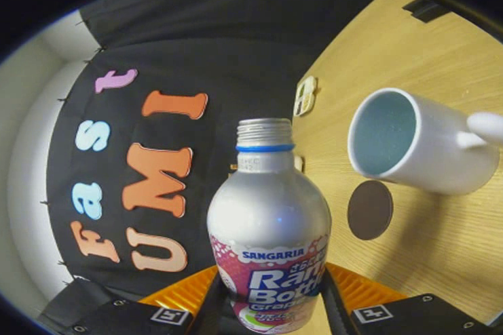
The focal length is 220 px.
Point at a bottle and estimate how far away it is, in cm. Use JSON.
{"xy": [267, 221], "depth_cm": 8.7}
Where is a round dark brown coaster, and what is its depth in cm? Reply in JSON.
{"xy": [370, 207], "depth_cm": 22.6}
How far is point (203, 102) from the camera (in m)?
0.68
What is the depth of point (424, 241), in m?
0.14
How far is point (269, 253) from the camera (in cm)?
8.8
